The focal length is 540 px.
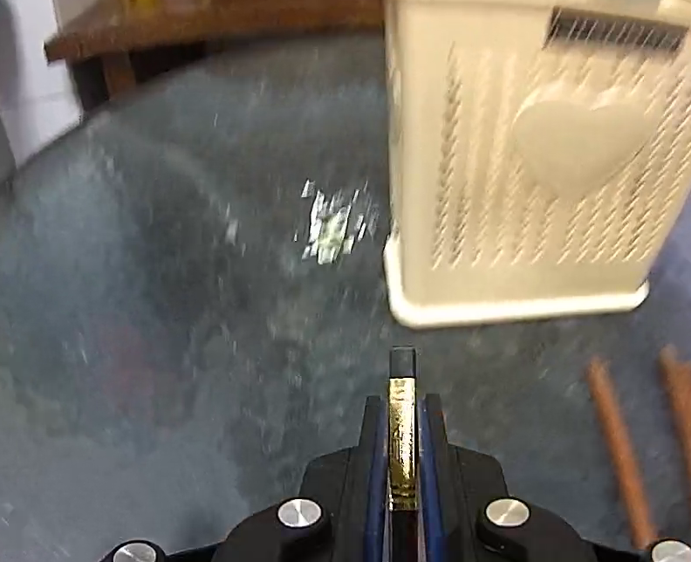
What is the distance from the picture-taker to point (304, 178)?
1.129ft

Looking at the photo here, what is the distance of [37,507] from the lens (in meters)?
0.189

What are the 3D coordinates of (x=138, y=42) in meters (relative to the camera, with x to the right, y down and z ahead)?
(-0.302, -0.333, 0.666)

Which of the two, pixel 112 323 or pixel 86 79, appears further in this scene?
pixel 86 79

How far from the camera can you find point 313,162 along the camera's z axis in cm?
35.9

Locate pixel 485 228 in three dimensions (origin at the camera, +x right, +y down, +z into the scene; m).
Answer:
(0.057, -0.021, 0.212)

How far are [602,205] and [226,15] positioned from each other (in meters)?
0.616

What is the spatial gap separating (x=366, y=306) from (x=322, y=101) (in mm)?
232

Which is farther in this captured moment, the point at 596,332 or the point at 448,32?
the point at 596,332

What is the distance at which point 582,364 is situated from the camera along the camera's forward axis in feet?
0.753

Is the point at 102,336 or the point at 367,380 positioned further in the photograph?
the point at 102,336

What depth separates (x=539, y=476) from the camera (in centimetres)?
19.3

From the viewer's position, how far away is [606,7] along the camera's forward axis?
5.51 inches

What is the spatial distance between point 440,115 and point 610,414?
0.463ft

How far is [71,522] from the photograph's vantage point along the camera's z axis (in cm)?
18.5

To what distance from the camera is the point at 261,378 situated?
23.5 cm

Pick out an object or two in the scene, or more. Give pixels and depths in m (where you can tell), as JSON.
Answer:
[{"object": "gold band", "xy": [403, 443]}, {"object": "basket", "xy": [582, 225], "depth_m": 0.211}, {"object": "round glass table", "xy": [146, 297]}]

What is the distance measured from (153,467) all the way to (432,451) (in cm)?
15.4
